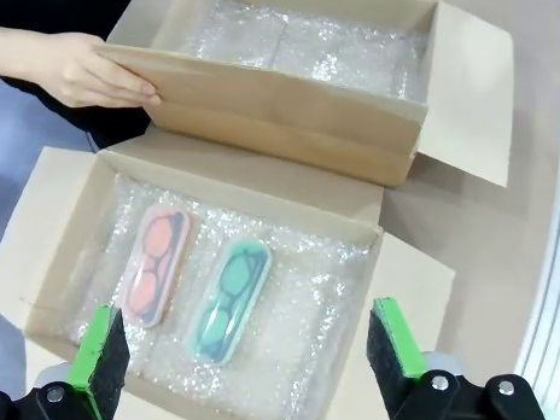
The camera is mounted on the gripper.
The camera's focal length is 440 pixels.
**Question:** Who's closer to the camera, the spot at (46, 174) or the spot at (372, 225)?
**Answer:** spot at (372, 225)

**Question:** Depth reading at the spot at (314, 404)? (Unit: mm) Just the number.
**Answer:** 450

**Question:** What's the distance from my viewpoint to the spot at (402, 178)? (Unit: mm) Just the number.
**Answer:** 491

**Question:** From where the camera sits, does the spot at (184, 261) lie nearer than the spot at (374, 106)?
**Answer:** nope

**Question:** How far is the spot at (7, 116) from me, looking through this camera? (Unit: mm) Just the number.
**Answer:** 1756

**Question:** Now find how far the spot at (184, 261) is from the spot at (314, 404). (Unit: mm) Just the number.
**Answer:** 239

